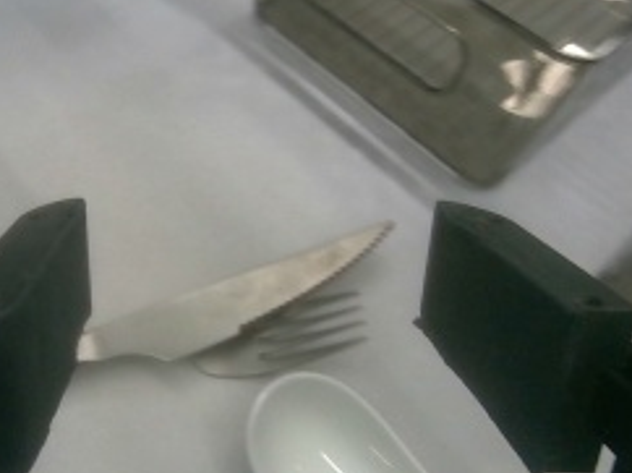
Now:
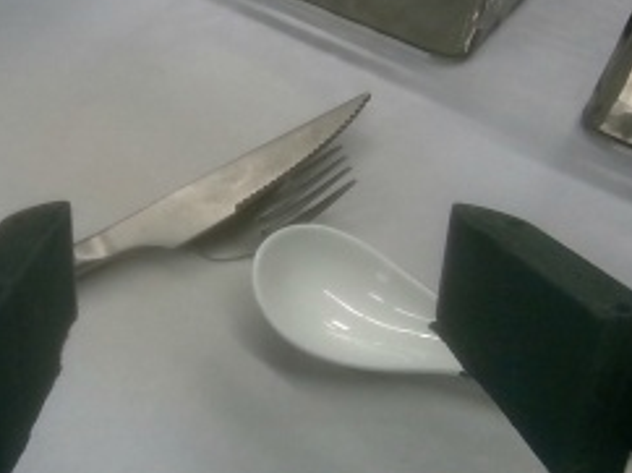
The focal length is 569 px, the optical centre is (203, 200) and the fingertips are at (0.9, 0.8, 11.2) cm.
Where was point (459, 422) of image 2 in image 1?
out of view
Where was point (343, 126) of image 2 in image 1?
[361, 255]
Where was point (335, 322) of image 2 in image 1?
out of view
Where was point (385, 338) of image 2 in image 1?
out of view
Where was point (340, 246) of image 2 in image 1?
[342, 403]
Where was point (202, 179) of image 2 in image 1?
[208, 287]
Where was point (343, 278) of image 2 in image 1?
[342, 441]
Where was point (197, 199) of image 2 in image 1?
[200, 312]
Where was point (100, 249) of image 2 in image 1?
[92, 350]
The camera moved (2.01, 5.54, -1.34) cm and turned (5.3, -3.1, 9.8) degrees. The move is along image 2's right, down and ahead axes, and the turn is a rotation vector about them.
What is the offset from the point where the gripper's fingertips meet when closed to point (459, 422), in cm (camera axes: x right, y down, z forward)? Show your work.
Same point in image 1: out of view, so can't triangulate
Depth ≈ 16.2 cm
Right of the camera = (x - centre x) * depth / focal length = (459 - 203) * 16.2 / 569 = 7.3 cm
Down from the camera = (y - centre y) * depth / focal length = (422 - 200) * 16.2 / 569 = 6.3 cm
From the fingertips = (right, down, depth) - fingertips = (7.3, 6.3, 16.2) - (0.9, 0.8, 11.2) = (6.4, 5.5, 5.0) cm
Would closing now pinch that exact spot? no
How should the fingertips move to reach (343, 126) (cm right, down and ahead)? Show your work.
Same point in image 1: (361, 255)
Lens distortion: small
With the camera's turn undone = (361, 255) rotated by (-5.3, 3.1, -9.8) degrees = (408, 279)
Disparity in y = 279 - 126 = 153 px
Pixels from centre = 279 - 200 = 79 px
Depth = (focal length * move down - pixels from centre * move ahead) / disparity = (569 * 5.54 - 79 * (-1.34)) / 153 = (3152.26 - (-105.86)) / 153 = 3258.12 / 153 = 21.3 cm
Right of the camera = (x - centre x) * depth / focal length = (343 - 203) * 21.3 / 569 = 5.2 cm
Down from the camera = (y - centre y) * depth / focal length = (126 - 200) * 21.3 / 569 = -2.8 cm
From the fingertips = (right, down, depth) - fingertips = (5.2, -2.8, 21.3) - (0.9, 0.8, 11.2) = (4.3, -3.6, 10.1) cm
Would closing now pinch that exact spot? no
